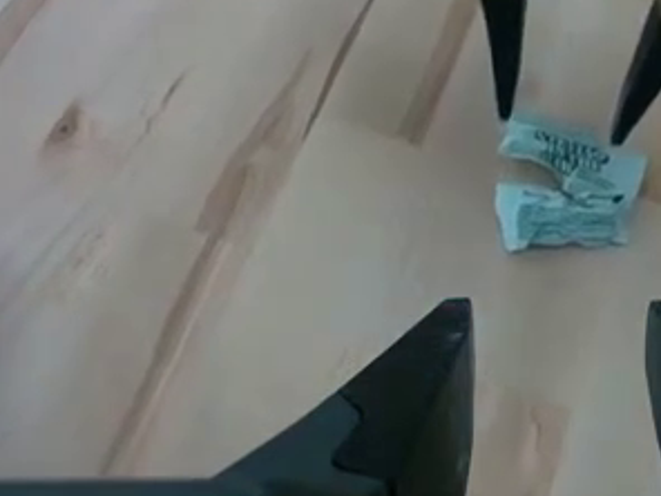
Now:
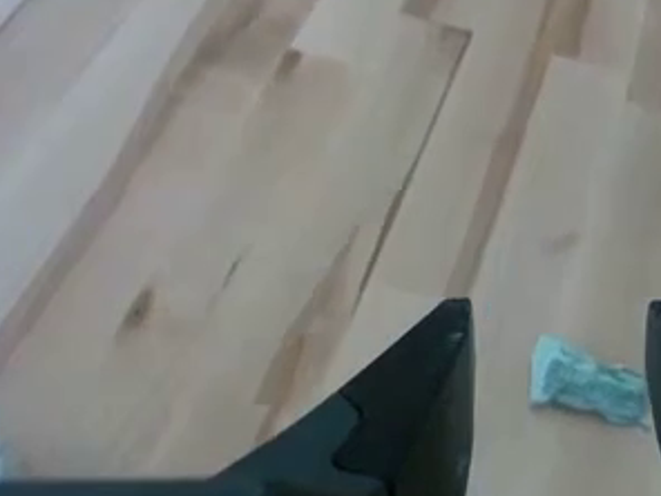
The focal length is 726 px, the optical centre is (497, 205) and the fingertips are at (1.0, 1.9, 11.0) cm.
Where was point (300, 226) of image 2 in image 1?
[245, 50]
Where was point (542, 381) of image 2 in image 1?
[515, 229]
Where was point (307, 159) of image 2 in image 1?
out of view
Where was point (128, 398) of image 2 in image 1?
[55, 217]
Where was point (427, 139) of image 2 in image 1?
out of view
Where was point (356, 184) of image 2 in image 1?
[308, 9]
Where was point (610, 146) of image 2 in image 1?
out of view
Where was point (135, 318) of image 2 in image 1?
[60, 135]
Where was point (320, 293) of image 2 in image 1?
[266, 121]
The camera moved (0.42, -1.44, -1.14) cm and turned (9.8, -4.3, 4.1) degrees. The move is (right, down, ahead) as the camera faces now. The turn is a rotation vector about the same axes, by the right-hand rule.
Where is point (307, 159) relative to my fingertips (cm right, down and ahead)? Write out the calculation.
In image 1: out of view, so can't triangulate
Depth by eye: about 34.0 cm
Right of the camera = (x - centre x) * depth / focal length = (307 - 497) * 34.0 / 726 = -8.9 cm
Down from the camera = (y - centre y) * depth / focal length = (159 - 205) * 34.0 / 726 = -2.2 cm
Offset = (right, down, depth) - fingertips = (-8.9, -2.2, 34.0) - (1.0, 1.9, 11.0) = (-9.9, -4.1, 23.0) cm
Between the fingers? no
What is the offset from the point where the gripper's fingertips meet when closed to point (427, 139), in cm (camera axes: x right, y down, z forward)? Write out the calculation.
In image 1: out of view, so can't triangulate
Depth by eye: about 35.2 cm
Right of the camera = (x - centre x) * depth / focal length = (427 - 497) * 35.2 / 726 = -3.4 cm
Down from the camera = (y - centre y) * depth / focal length = (139 - 205) * 35.2 / 726 = -3.2 cm
Offset = (right, down, depth) - fingertips = (-3.4, -3.2, 35.2) - (1.0, 1.9, 11.0) = (-4.4, -5.1, 24.2) cm
Between the fingers? no
